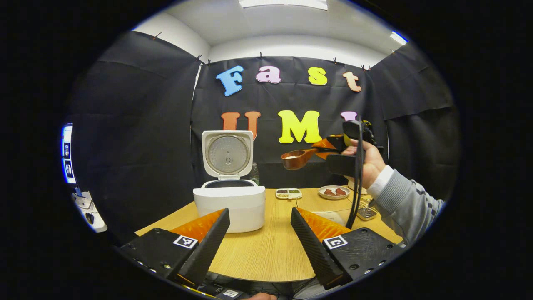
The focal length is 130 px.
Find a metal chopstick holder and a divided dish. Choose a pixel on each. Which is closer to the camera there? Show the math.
Metal chopstick holder: pixel (366, 211), depth ~ 36.5 cm
Divided dish: pixel (289, 193), depth ~ 74.6 cm
Depths: 36.5 < 74.6
Closer: metal chopstick holder
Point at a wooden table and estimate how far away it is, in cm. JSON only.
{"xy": [266, 250], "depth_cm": 26.8}
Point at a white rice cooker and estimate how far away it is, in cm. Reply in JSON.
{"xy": [229, 204], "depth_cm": 32.9}
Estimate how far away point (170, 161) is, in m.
0.783
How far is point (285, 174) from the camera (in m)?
0.990
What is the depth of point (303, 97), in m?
0.956
